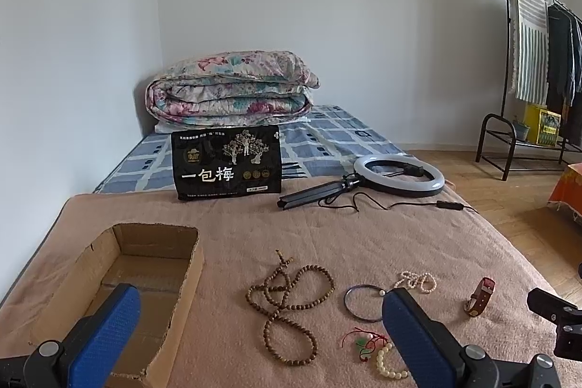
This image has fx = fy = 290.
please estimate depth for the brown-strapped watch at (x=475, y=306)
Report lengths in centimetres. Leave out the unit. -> 29.5
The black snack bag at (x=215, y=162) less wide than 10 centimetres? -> No
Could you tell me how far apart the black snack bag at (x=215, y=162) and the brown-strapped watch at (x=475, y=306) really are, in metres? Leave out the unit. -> 0.549
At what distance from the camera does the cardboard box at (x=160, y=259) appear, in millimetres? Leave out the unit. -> 461
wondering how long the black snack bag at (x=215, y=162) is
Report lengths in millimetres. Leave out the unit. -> 235
